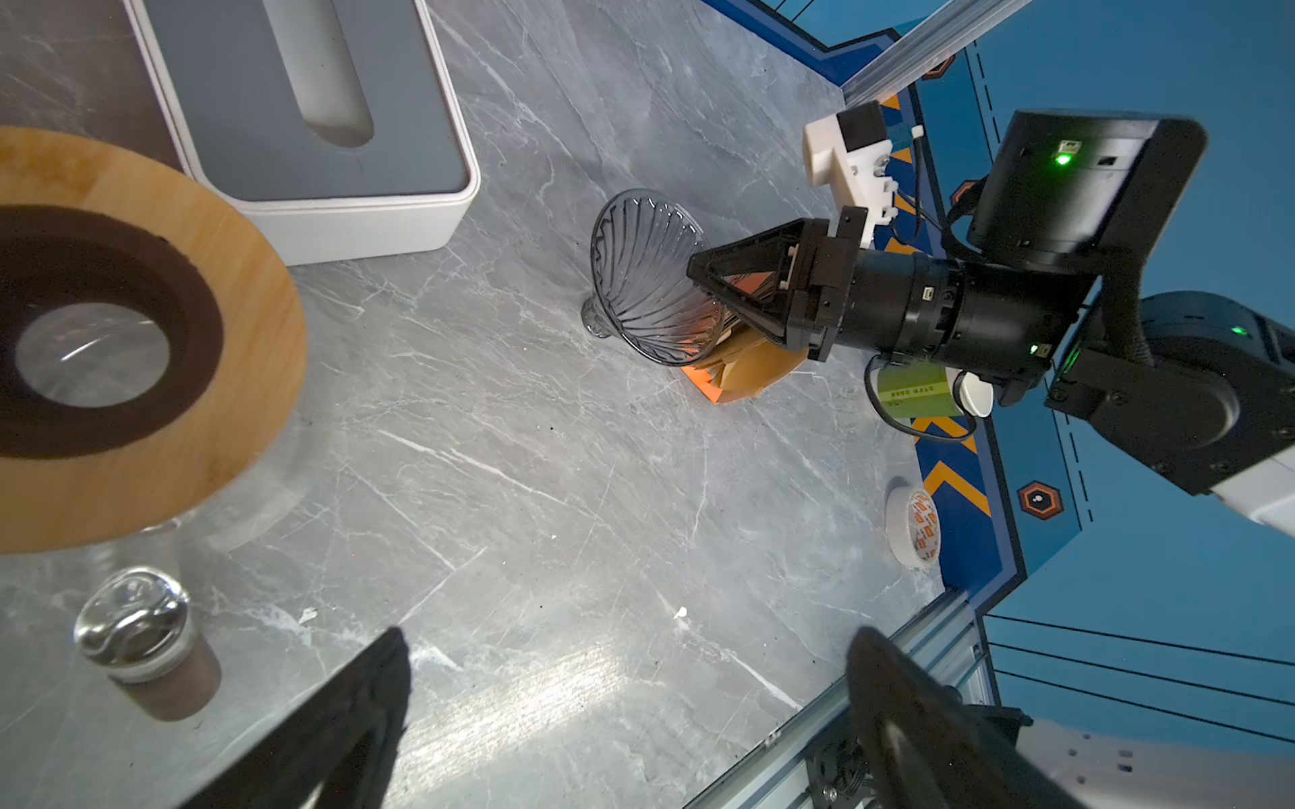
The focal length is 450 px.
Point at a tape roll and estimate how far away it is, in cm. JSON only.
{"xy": [114, 231], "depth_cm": 12.1}
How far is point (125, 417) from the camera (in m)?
0.117
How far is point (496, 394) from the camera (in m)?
0.301
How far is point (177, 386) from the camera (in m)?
0.123
